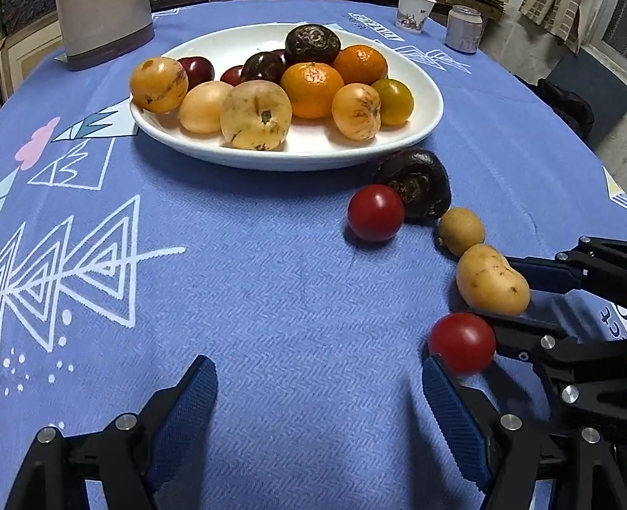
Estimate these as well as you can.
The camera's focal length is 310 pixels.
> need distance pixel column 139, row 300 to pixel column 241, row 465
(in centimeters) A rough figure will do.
9 cm
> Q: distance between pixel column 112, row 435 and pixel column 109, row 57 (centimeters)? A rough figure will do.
50 cm
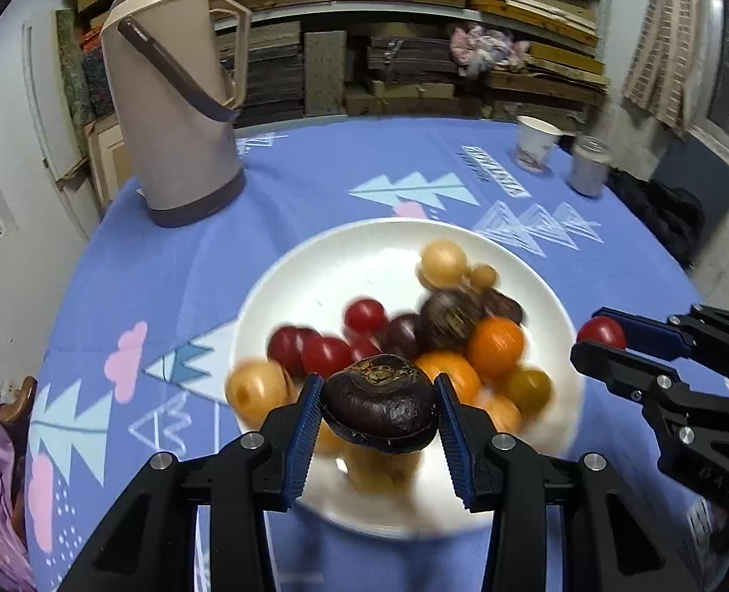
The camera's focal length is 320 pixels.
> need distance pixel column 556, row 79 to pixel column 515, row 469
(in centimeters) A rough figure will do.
163 cm
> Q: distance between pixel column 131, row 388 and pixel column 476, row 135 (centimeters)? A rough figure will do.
67 cm
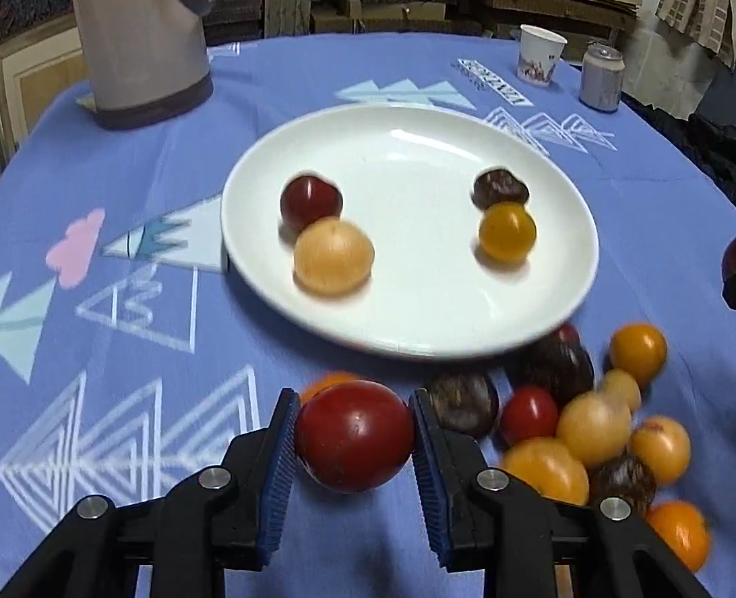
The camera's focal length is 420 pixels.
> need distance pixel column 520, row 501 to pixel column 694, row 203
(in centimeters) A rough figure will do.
48 cm
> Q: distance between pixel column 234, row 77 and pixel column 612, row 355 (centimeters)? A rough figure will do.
53 cm
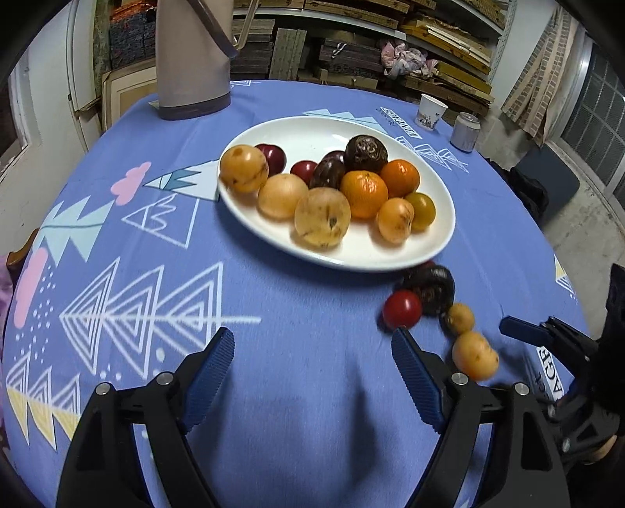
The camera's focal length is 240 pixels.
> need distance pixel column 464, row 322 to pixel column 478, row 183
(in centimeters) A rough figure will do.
35 cm
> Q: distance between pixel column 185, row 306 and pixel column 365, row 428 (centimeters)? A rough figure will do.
15 cm
